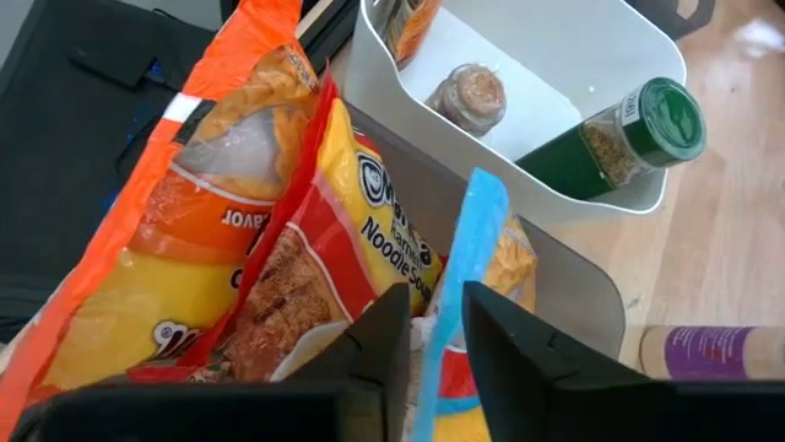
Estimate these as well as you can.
If the ramen noodle packet at <149, 290> were spun around to face directly toward the green-lidded jar, which side of the picture would it be facing, left or right?

Right.

Which way would a fan aimed from the green-lidded jar at the ramen noodle packet at <149, 290> push the air, right or left as seen by the camera?

Left.

Sorting by position in the frame with the lowest in the image listed first, which of the ramen noodle packet at <149, 290> or the green-lidded jar comes first?

The ramen noodle packet.

If the lens is focused on the ramen noodle packet at <149, 290>, should I tell the photographer to turn the focus farther or nearer to sharpen the green-lidded jar?

Farther.

Would `dist(the green-lidded jar) > dist(the ramen noodle packet at <149, 290>)` evaluate to true, with dist measured from the camera?

Yes.

If you read the image row by row starting at the bottom edge, which of the ramen noodle packet at <149, 290> or the green-lidded jar comes up first?

The ramen noodle packet.

